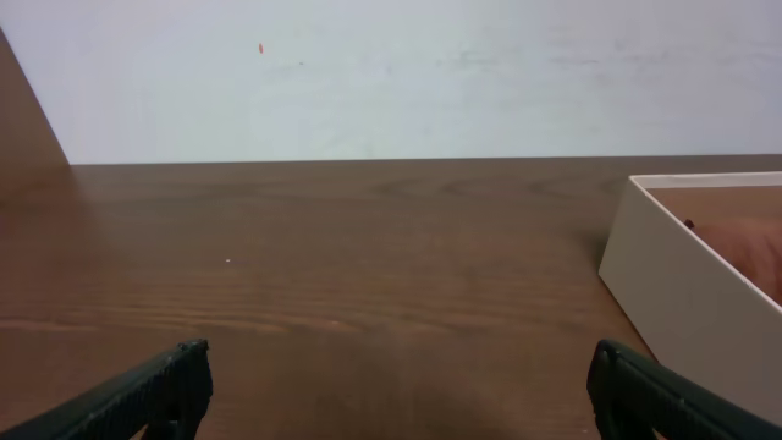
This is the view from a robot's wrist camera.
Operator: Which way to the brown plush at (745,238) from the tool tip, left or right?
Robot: Right
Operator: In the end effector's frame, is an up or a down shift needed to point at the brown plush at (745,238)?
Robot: Down
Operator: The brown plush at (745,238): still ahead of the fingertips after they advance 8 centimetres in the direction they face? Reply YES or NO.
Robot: YES
